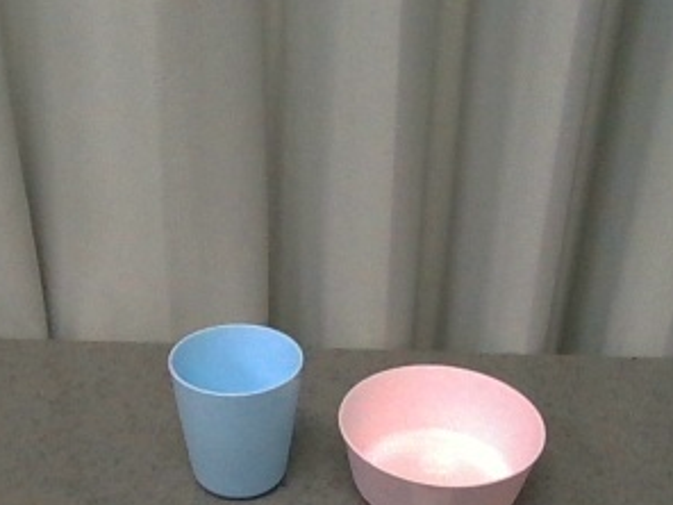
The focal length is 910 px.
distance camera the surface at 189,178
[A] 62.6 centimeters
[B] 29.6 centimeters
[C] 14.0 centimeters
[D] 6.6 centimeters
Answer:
[A] 62.6 centimeters
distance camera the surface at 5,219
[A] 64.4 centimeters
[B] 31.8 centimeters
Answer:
[A] 64.4 centimeters
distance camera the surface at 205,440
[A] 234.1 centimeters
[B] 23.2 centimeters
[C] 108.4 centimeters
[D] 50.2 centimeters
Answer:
[D] 50.2 centimeters
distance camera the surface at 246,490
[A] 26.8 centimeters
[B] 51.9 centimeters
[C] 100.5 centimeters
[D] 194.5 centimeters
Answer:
[B] 51.9 centimeters
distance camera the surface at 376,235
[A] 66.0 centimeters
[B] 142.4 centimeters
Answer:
[A] 66.0 centimeters
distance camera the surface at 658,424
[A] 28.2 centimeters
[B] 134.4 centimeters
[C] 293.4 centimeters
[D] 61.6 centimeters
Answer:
[D] 61.6 centimeters
